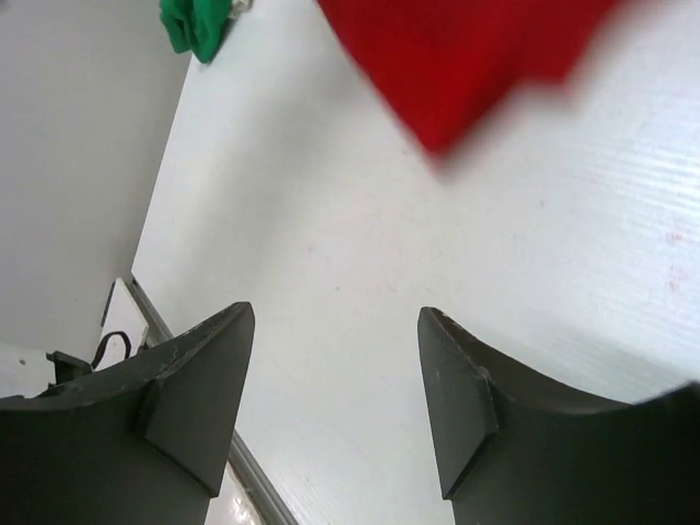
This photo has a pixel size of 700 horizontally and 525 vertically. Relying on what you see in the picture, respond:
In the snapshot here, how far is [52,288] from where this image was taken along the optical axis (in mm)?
734

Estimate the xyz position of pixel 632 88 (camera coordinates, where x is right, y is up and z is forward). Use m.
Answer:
(0.142, 0.088, 0.217)

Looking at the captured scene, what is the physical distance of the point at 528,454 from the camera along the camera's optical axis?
61mm

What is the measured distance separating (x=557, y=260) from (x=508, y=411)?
0.184m

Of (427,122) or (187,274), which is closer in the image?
(427,122)

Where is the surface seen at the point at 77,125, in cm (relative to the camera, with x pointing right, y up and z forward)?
(-41.7, 21.1, 66.1)

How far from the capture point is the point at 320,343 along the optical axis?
1.178 feet

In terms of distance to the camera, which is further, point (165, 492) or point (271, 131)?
point (271, 131)

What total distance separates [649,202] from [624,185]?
0.57 inches

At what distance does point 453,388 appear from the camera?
0.339ft

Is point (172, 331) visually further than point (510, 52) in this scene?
Yes

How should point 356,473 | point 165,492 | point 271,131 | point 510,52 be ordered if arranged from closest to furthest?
point 165,492, point 510,52, point 356,473, point 271,131

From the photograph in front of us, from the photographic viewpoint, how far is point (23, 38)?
1.953 ft

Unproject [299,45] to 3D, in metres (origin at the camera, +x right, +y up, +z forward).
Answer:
(-0.053, 0.229, 0.458)

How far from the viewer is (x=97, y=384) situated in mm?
80

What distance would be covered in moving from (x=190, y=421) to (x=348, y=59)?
1.218ft

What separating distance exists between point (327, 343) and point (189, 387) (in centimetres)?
26.0

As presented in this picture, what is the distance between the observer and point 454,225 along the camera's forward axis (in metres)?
0.281

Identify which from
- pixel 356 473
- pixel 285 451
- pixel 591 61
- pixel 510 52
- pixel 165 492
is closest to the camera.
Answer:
pixel 165 492

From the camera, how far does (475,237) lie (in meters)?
0.268

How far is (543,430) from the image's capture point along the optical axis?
56 mm

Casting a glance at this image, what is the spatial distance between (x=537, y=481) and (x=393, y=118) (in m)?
0.312

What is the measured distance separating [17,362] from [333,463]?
0.369 meters
